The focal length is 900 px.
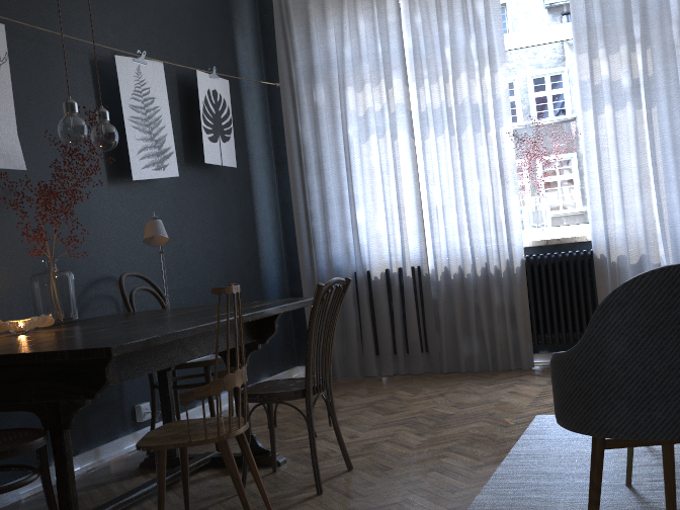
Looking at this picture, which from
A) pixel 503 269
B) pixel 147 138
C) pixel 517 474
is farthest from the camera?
pixel 503 269

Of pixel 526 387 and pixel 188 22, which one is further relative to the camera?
pixel 188 22

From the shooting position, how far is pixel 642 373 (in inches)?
90.3

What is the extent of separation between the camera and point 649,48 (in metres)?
5.45

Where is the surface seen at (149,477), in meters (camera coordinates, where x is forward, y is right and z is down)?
(4.02, -0.85, 1.00)

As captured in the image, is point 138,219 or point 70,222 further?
point 138,219

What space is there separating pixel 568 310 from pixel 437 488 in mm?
2717

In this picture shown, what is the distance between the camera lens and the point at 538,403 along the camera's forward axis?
4707 mm

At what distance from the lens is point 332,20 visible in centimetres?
627

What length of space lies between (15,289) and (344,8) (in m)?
3.24

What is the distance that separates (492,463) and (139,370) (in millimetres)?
1462

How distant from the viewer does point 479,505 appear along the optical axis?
10.0 feet

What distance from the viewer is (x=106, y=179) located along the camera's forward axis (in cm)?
474

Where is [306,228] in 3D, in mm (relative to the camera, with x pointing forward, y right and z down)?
(6384, -240, -189)

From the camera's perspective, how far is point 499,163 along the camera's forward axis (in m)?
5.82

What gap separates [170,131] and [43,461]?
8.83 feet

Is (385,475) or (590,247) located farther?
(590,247)

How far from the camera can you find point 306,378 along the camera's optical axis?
349 cm

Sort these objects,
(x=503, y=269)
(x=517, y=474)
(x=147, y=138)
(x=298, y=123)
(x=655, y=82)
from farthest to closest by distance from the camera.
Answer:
(x=298, y=123) > (x=503, y=269) > (x=655, y=82) > (x=147, y=138) > (x=517, y=474)

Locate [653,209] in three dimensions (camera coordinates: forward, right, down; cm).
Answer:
(547, 192, -28)

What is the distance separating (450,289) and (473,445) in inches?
85.7

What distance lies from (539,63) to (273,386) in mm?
3465

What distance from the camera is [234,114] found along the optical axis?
6.14 meters
